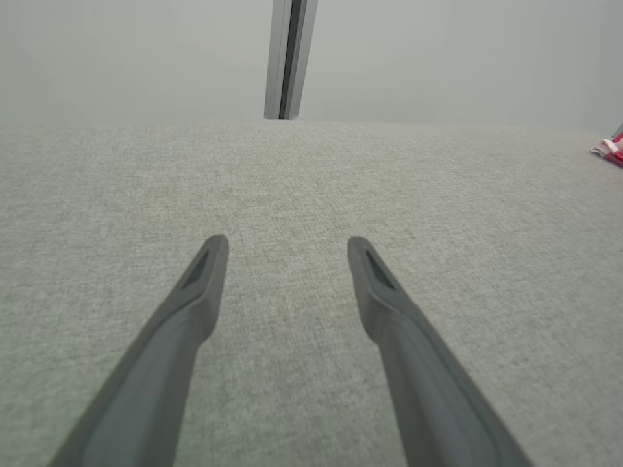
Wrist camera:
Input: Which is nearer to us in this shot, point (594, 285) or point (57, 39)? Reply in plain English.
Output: Of the two, point (594, 285) and point (57, 39), the one nearest the camera is point (594, 285).
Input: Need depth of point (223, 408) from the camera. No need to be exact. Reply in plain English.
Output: Point (223, 408) sits 94mm from the camera.
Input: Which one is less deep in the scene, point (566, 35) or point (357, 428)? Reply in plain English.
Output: Looking at point (566, 35) and point (357, 428), what sits nearer the lens is point (357, 428).
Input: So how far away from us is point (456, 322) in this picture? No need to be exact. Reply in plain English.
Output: Seen from the camera, point (456, 322) lies at a depth of 131mm.
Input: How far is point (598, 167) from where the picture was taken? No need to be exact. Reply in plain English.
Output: In this image, the depth of point (598, 167) is roughly 303mm.
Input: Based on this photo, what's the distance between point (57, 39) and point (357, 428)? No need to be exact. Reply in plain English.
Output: Measured in 3D, the distance from point (57, 39) to point (357, 428) is 563mm.
